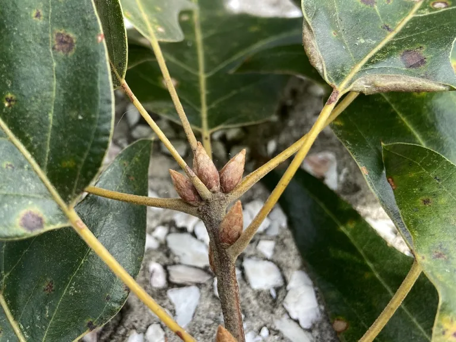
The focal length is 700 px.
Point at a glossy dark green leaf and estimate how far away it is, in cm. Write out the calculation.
Position in the image: (281, 63)
Opposite edges: (244, 60), (317, 71)
Size in pixels = √((317 − 244)² + (71 − 60)²) = 74 px
Actual size ≈ 1.3 cm
Distance from the camera = focal length × actual size / size in pixels = 700 × 1.3 / 74 = 12.3 cm
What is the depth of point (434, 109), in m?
0.108
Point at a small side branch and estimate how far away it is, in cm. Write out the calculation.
Position in the image: (285, 177)
Opposite edges: (233, 256), (338, 92)
Size in pixels = √((338 − 233)² + (256 − 92)²) = 195 px
Actual size ≈ 2.6 cm
Distance from the camera = focal length × actual size / size in pixels = 700 × 2.6 / 195 = 9.3 cm
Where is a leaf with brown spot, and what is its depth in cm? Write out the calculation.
Position in the image: (353, 263)
Opposite edges: (275, 171), (417, 341)
Size in pixels = √((417 − 275)² + (341 − 171)²) = 222 px
Actual size ≈ 3.3 cm
Distance from the camera = focal length × actual size / size in pixels = 700 × 3.3 / 222 = 10.4 cm
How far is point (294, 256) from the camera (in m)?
0.113
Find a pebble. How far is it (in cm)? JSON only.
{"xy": [301, 300], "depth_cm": 10.9}
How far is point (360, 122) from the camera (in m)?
0.107
